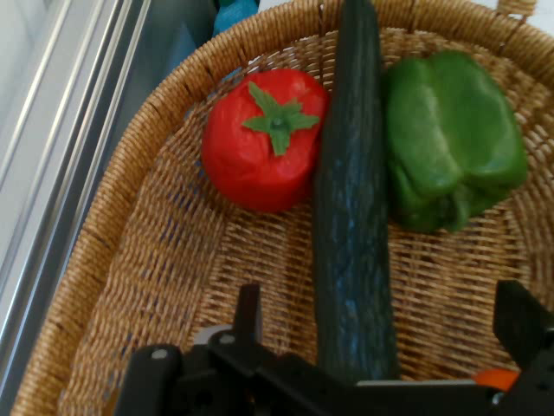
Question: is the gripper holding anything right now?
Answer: it doesn't look like it, its jaws are open on either side of the cucumber.

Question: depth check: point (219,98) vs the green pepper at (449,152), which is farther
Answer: Point (219,98).

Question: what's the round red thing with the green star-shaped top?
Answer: a tomato

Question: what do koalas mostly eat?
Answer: they mostly eat eucalyptus leaves.

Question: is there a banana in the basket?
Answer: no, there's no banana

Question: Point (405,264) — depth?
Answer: Around 29 centimeters.

